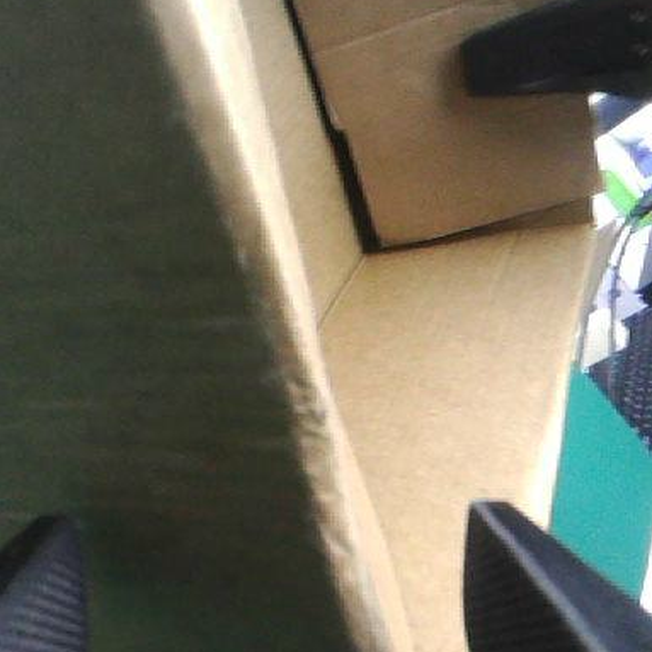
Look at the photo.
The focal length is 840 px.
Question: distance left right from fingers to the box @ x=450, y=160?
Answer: 2.9 in to the right

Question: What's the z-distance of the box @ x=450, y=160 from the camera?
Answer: 12.9 in

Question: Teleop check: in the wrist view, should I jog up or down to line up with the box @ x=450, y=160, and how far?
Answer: 0.9 in up

